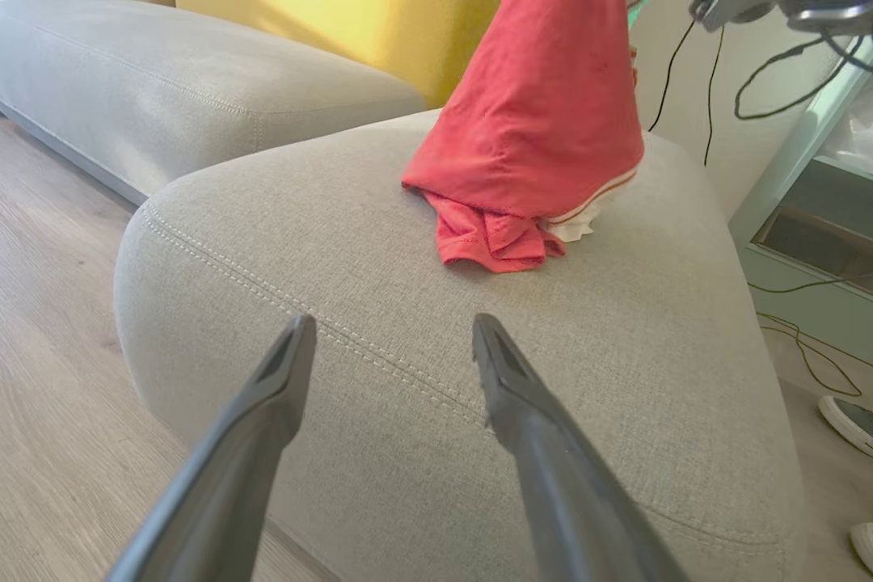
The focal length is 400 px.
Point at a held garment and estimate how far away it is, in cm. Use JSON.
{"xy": [536, 138], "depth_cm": 26.6}
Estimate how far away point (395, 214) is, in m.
0.312
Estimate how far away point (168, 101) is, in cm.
62.9
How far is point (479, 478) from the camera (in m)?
0.211
